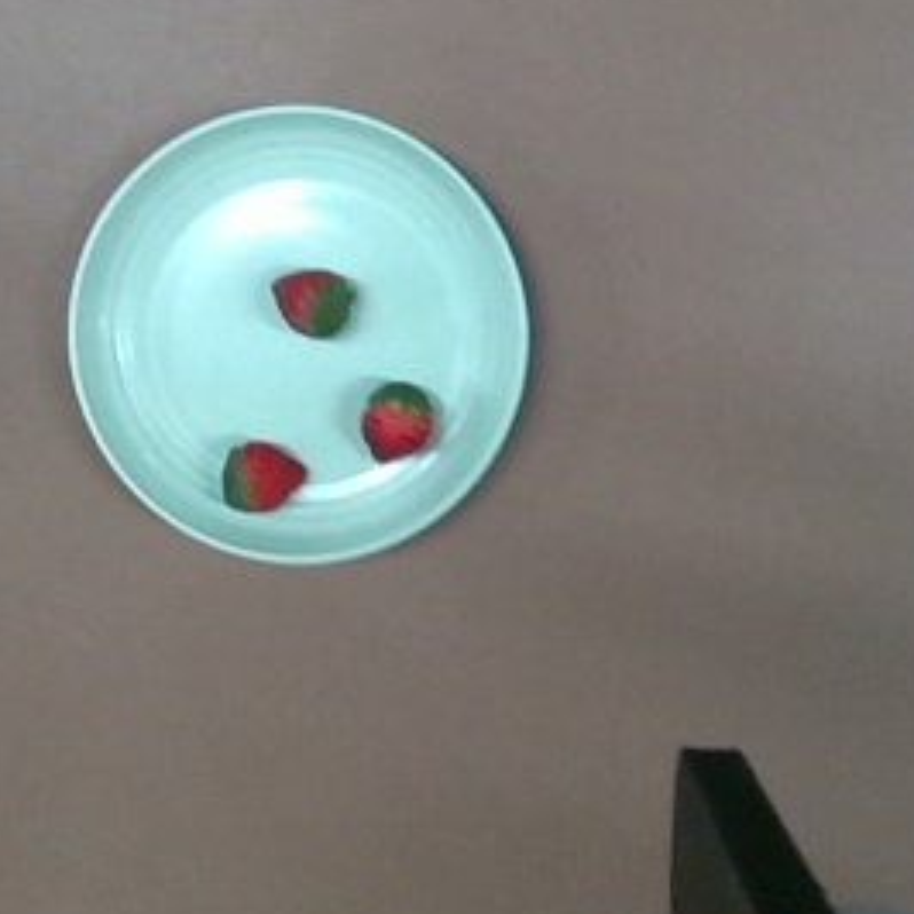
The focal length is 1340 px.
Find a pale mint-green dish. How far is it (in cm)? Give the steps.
Location: (152, 255)
Endpoints: (67, 336), (530, 336)
Size in the image = 530 - 67 = 463 px
Actual size ≈ 20.1 cm
Depth = focal length * actual size / size in the image = 1340 * 20.1 / 463 = 58.2 cm
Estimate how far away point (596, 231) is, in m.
0.59
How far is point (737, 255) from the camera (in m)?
0.59
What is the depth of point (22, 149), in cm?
60.0
